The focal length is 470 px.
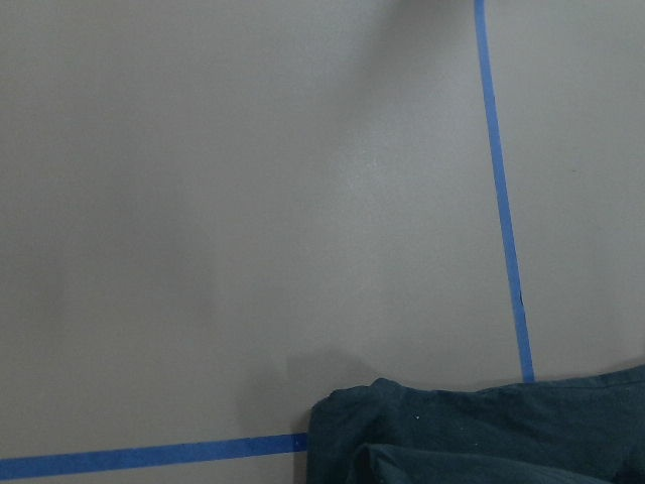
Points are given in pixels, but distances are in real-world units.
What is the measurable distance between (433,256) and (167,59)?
0.218 m

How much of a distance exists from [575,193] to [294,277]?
241 mm

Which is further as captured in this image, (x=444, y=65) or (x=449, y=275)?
(x=444, y=65)

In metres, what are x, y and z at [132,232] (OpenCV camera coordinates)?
(-0.110, -0.007, 0.271)

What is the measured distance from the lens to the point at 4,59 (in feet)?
0.888

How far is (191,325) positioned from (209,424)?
55 millimetres

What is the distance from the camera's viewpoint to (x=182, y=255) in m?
0.276

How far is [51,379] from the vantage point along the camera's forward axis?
0.797 feet

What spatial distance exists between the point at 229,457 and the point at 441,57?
0.317 meters

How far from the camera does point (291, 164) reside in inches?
12.14

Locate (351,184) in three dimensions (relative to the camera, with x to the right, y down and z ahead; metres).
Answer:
(0.019, -0.041, 0.318)

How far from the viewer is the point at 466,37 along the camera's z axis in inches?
14.76

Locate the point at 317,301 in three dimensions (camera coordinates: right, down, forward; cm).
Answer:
(-0.3, 3.6, 29.2)

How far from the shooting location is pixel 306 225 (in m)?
0.302

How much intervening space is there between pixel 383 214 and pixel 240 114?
11.5 cm

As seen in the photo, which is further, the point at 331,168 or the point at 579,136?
the point at 579,136

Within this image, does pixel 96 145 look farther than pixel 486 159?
No

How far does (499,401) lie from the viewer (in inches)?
12.19

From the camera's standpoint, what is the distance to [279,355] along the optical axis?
278 mm

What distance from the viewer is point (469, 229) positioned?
33.6 centimetres

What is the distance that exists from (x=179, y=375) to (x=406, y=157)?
20.7 centimetres

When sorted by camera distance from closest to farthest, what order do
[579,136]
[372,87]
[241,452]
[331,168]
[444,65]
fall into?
[241,452], [331,168], [372,87], [444,65], [579,136]

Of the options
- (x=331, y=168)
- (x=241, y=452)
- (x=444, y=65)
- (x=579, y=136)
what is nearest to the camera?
(x=241, y=452)
